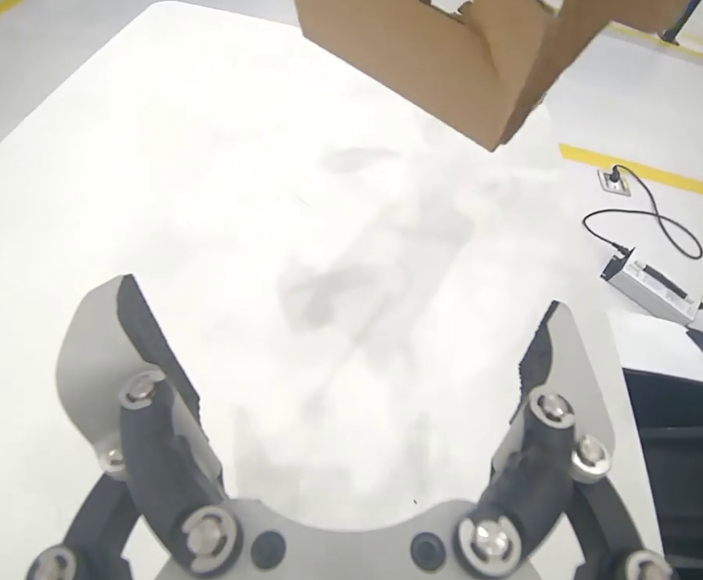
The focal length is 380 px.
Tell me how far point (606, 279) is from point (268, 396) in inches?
49.58

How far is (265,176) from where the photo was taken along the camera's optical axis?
370 millimetres

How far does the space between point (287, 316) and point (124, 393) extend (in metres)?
0.214

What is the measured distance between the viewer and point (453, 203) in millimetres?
394

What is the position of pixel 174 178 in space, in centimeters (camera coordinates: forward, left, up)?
(34.9, 16.6, 10.5)

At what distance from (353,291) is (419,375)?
87mm

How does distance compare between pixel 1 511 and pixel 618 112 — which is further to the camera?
pixel 618 112

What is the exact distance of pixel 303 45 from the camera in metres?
0.514

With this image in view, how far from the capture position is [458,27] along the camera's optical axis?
90 millimetres

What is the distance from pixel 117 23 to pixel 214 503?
224.4cm

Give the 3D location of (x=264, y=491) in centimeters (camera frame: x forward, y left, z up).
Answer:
(22.5, 5.2, -12.2)

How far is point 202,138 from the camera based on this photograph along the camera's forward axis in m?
0.384

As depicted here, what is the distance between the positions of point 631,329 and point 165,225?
0.748m

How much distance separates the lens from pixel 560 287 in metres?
0.357

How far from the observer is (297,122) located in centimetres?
42.1

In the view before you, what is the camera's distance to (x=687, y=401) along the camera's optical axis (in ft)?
1.953

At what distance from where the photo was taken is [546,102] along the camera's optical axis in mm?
1717

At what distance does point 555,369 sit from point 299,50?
556 mm

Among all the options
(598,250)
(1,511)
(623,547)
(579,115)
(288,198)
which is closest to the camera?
(623,547)

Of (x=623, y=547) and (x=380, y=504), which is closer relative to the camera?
(x=623, y=547)

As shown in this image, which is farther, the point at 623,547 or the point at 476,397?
the point at 476,397

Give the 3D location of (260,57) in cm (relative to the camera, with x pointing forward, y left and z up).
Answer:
(48.0, 12.0, 30.5)

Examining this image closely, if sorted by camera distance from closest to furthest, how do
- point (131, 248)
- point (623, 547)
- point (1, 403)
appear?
point (623, 547) → point (1, 403) → point (131, 248)
